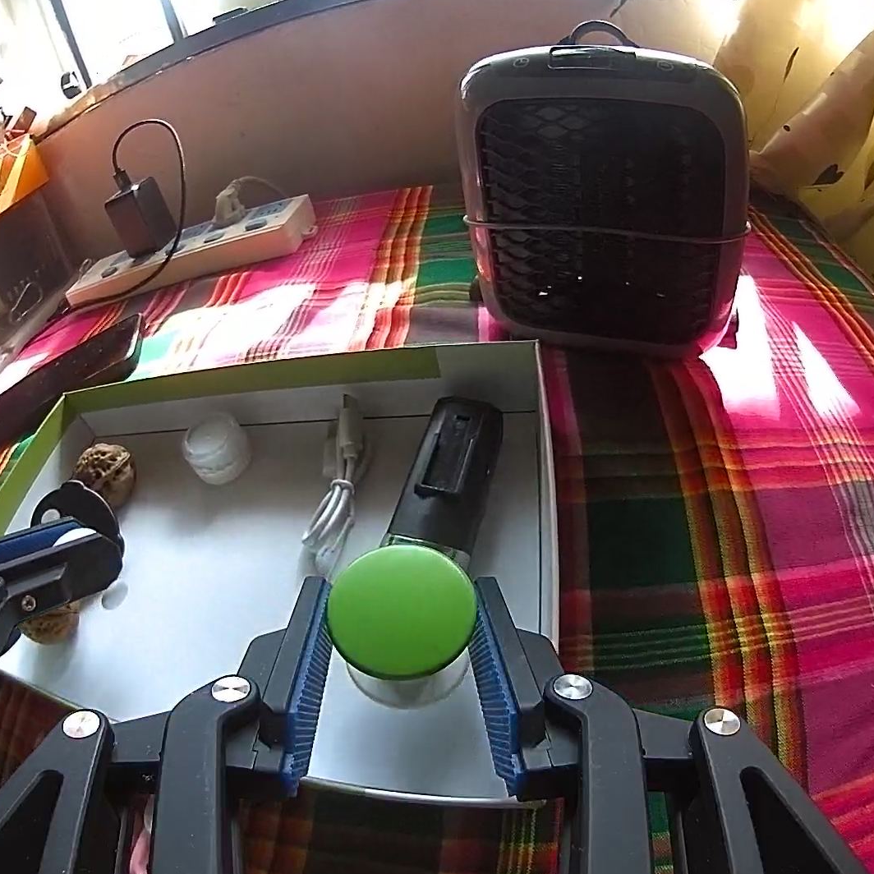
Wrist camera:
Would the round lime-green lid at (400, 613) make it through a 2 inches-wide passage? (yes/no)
yes
